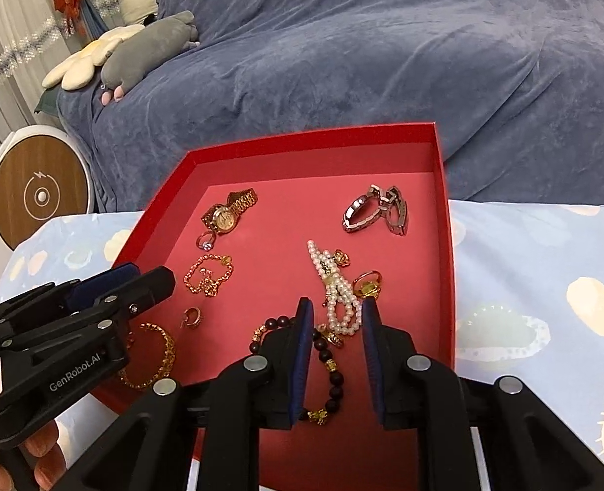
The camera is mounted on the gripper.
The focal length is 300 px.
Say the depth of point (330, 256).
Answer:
Around 0.203 m.
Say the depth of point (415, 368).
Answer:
Around 0.075 m.
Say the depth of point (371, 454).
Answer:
Around 0.127 m.
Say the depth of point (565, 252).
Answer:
Around 0.156 m.
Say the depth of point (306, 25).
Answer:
Around 0.706 m.
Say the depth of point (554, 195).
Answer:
Around 0.502 m.
